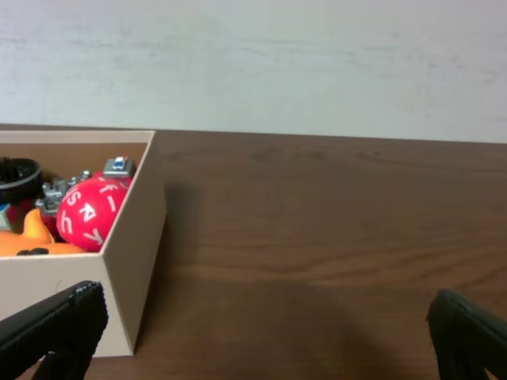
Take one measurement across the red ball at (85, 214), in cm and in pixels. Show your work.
Real size ≈ 5.7 cm
Edges: (73, 243), (103, 178)
Apparent size = √((103 − 73)² + (243 − 178)²) = 72 px
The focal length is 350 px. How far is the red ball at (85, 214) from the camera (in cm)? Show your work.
Distance = focal length × real size / apparent size = 350 × 5.7 / 72 = 27.7 cm
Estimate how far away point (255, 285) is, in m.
0.316
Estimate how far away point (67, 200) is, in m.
0.280
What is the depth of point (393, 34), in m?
0.522
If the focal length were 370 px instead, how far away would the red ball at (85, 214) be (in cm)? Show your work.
Distance = focal length × real size / apparent size = 370 × 5.7 / 72 = 29.3 cm
